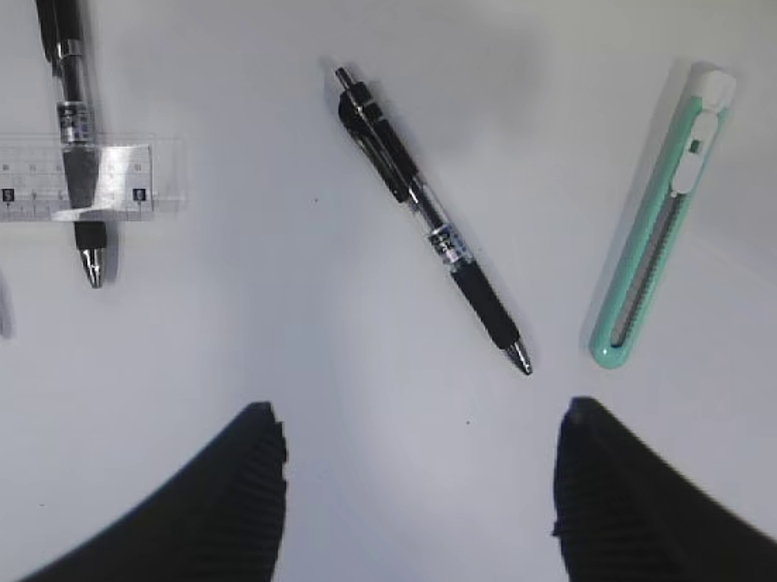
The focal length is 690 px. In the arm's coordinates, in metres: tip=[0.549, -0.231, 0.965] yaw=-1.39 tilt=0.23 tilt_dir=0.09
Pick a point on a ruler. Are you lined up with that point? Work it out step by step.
Ruler: at (17, 181)
Going straight down, the gripper lands at: (399, 253)
Offset right in the image ~ -0.148 m
Offset up in the image ~ 0.030 m
Image right, in the arm's axes = (cos(yaw), sin(yaw)) = (cos(-1.39), sin(-1.39)) = (0.180, -0.984)
Image up, in the arm's axes = (-sin(yaw), cos(yaw)) = (0.984, 0.180)
Move = offset right * image right + offset up * image up = -0.148 * (0.180, -0.984) + 0.030 * (0.984, 0.180) = (0.003, 0.151) m
Goal = tip + move = (0.549, -0.231) + (0.003, 0.151) = (0.552, -0.080) m
Length of the move = sqrt(0.003**2 + 0.151**2) = 0.151 m
Lined up (within 0.02 m)? 0.151 >= 0.02, so no
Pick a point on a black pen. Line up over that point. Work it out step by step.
Black pen: at (361, 117)
Going straight down, the gripper lands at: (399, 253)
Offset right in the image ~ -0.014 m
Offset up in the image ~ 0.055 m
Image right, in the arm's axes = (cos(yaw), sin(yaw)) = (cos(-1.39), sin(-1.39)) = (0.180, -0.984)
Image up, in the arm's axes = (-sin(yaw), cos(yaw)) = (0.984, 0.180)
Move = offset right * image right + offset up * image up = -0.014 * (0.180, -0.984) + 0.055 * (0.984, 0.180) = (0.052, 0.024) m
Goal = tip + move = (0.549, -0.231) + (0.052, 0.024) = (0.601, -0.207) m
Length of the move = sqrt(0.052**2 + 0.024**2) = 0.057 m
Lined up before moving (within 0.02 m)? 0.057 >= 0.02, so no
